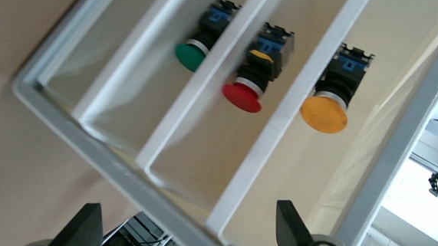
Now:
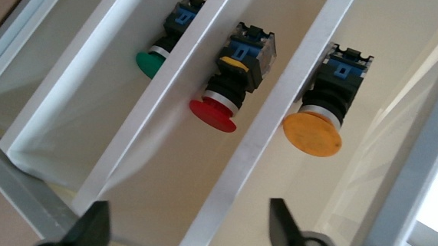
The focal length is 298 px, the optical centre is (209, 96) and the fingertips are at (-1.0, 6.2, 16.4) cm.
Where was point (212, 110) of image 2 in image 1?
[242, 93]
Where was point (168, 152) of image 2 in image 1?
[203, 127]
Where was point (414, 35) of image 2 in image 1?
[408, 40]
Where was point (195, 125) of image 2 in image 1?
[225, 106]
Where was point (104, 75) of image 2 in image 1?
[151, 62]
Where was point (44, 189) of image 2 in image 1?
[109, 151]
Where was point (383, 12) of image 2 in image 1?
[382, 19]
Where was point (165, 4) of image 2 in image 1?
[201, 5]
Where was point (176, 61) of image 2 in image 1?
[219, 51]
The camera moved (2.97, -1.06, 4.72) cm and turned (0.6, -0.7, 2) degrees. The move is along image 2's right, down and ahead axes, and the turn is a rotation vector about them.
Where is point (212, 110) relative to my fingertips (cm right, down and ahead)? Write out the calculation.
Same point in image 1: (242, 93)
Lens distortion: small
With the camera's turn undone = (242, 93) rotated by (-0.6, 0.7, -2) degrees = (246, 95)
Parallax in x = 246 - 212 = 34 px
Pixels from centre = 246 - 209 = 37 px
Depth = (focal length · move right - pixels from centre · move ahead) / parallax = (298 · 2.97 - 37 · 4.72) / 34 = (885.06 - 174.64) / 34 = 710.42 / 34 = 20.9 cm
Right of the camera = (x - centre x) · depth / focal length = (212 - 209) · 20.9 / 298 = 0.2 cm
Down from the camera = (y - centre y) · depth / focal length = (110 - 96) · 20.9 / 298 = 1.0 cm
Offset = (right, down, depth) - fingertips = (0.2, 1.0, 20.9) - (-1.0, 6.2, 16.4) = (1.2, -5.2, 4.5) cm
If I closed now, would that point be between the fingertips? no
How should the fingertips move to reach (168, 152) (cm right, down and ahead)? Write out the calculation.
Same point in image 1: (203, 127)
Lens distortion: small
With the camera's turn undone = (203, 127) rotated by (-0.6, 0.7, -2) degrees = (208, 130)
Parallax in x = 208 - 168 = 40 px
Pixels from centre = 208 - 209 = -1 px
Depth = (focal length · move right - pixels from centre · move ahead) / parallax = (298 · 2.97 - (-1) · 4.72) / 40 = (885.06 - (-4.72)) / 40 = 889.78 / 40 = 22.2 cm
Right of the camera = (x - centre x) · depth / focal length = (168 - 209) · 22.2 / 298 = -3.1 cm
Down from the camera = (y - centre y) · depth / focal length = (152 - 96) · 22.2 / 298 = 4.2 cm
Offset = (right, down, depth) - fingertips = (-3.1, 4.2, 22.2) - (-1.0, 6.2, 16.4) = (-2.1, -2.0, 5.8) cm
If I closed now, would that point be between the fingertips? no
